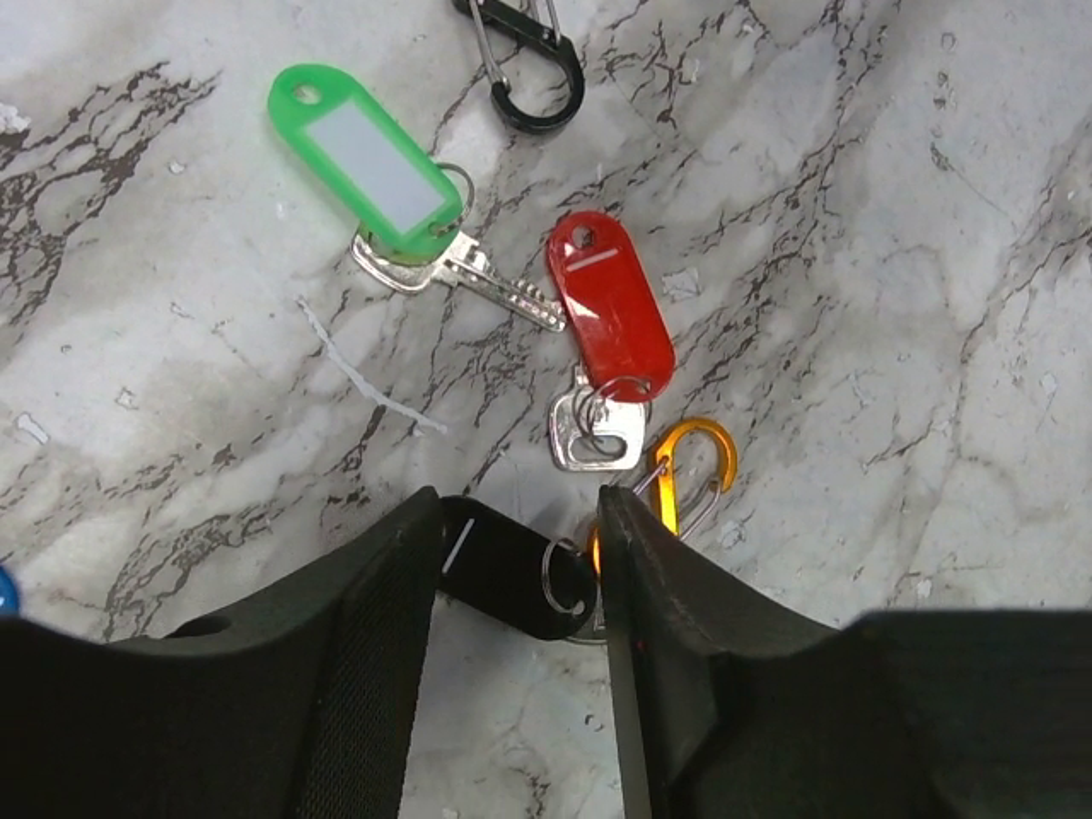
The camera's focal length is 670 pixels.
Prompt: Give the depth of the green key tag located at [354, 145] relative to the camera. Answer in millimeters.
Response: It's about 142 mm away.

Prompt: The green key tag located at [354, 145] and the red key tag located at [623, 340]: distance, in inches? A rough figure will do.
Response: My estimate is 3 in.

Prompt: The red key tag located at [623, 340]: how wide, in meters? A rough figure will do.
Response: Just about 0.02 m.

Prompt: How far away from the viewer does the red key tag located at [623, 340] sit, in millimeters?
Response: Estimated at 164 mm.

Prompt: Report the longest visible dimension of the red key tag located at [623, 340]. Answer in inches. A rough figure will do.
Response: Probably 2 in.

